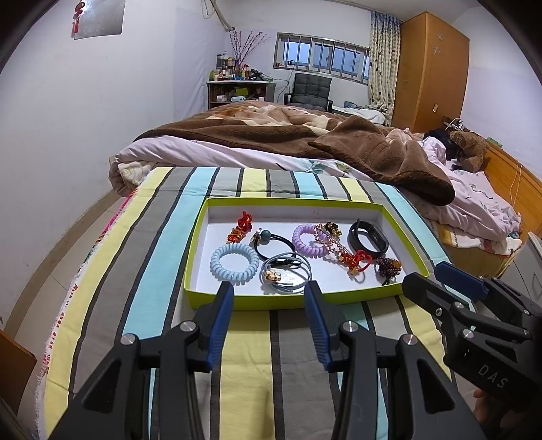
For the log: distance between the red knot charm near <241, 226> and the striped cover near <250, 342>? 14.6 cm
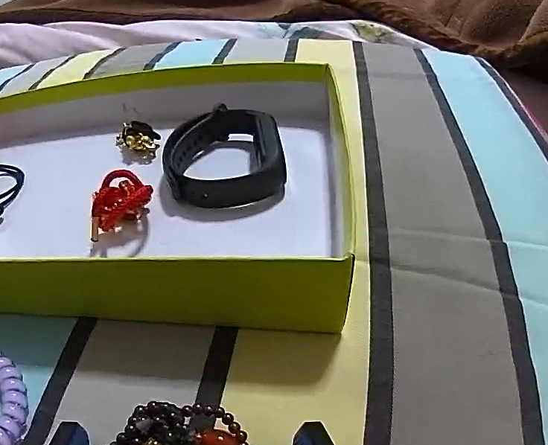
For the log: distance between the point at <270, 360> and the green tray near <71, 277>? 7.0 cm
